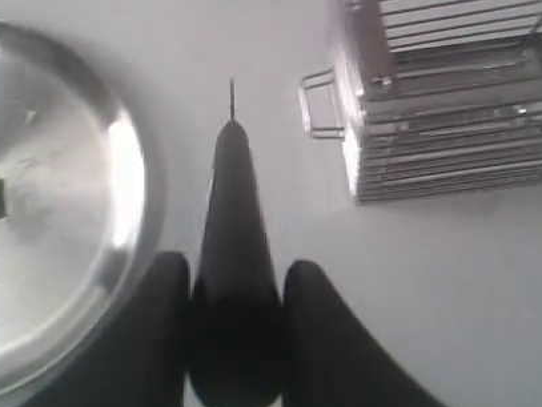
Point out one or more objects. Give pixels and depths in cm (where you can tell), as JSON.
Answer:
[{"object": "black knife", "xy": [237, 248]}, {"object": "holder", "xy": [465, 63], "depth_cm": 43.5}, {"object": "plate", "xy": [100, 194], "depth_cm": 43.9}]

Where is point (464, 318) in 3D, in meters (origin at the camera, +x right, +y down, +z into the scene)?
(0.115, 0.068, 0.412)

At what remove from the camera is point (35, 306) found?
42.6 centimetres

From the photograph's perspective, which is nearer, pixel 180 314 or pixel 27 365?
pixel 180 314

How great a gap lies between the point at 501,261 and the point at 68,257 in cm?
27.4

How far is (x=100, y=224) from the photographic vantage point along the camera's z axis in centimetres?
43.5

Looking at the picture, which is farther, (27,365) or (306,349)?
(27,365)

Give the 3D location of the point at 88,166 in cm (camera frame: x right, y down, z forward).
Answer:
(-12.5, -2.5, 44.3)

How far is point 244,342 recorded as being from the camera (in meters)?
0.097

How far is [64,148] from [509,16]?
1.032ft

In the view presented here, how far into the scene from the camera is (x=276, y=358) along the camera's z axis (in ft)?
0.281

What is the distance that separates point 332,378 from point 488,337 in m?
0.355

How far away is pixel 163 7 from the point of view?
1.535 ft

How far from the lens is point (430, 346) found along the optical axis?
409 mm

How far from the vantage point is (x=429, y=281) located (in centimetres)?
41.7

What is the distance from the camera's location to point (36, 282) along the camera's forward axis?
0.429 m

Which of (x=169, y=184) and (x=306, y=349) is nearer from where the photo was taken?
(x=306, y=349)

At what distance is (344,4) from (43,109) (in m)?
0.281
